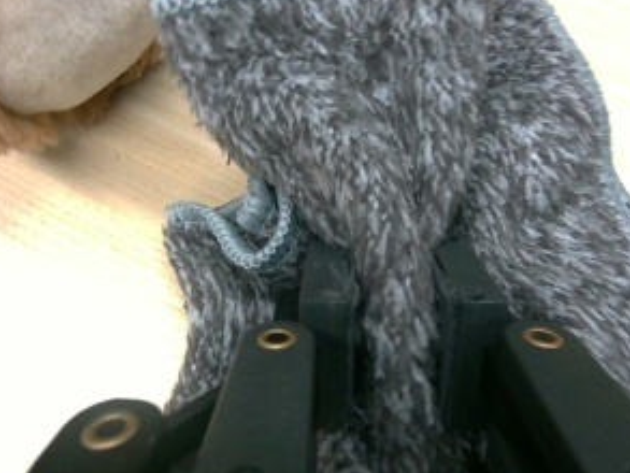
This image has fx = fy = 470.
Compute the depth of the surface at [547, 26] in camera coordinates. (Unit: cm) about 11.0 centimeters
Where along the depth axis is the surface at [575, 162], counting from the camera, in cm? about 9.6 centimeters
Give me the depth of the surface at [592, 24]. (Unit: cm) about 14.5 centimeters
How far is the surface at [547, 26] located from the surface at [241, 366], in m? about 0.106 meters
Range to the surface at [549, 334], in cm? about 6.7 centimeters
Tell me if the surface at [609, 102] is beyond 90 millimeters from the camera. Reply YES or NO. YES
